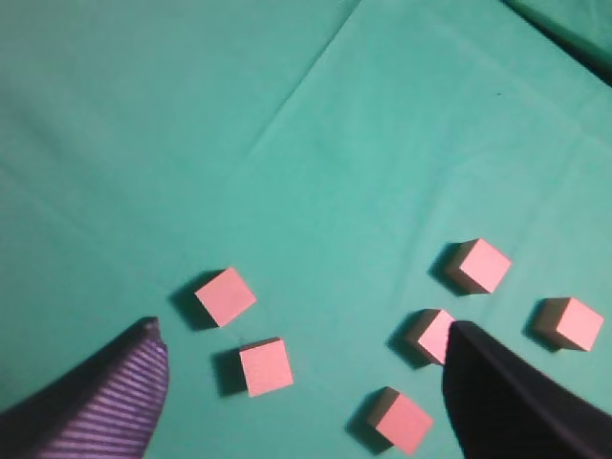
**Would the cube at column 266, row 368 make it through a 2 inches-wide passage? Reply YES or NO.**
YES

